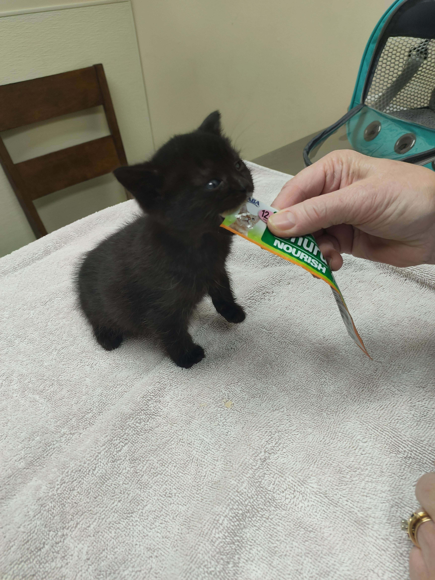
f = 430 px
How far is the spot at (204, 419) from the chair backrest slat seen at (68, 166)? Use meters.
0.523
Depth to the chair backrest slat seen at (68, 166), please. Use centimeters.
70.5
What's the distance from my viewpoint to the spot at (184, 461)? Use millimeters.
334
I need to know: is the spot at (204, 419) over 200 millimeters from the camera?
Yes
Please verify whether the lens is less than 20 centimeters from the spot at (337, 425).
No
